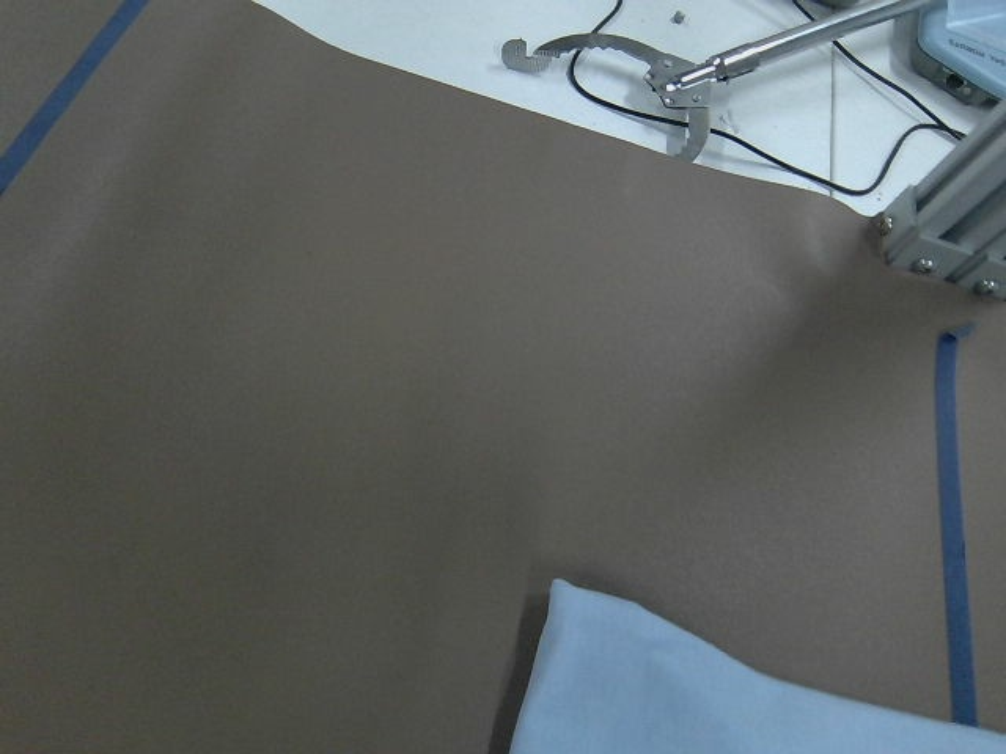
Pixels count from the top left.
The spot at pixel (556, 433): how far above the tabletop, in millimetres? Approx. 0 millimetres.
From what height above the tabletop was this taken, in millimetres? Approx. 305 millimetres.
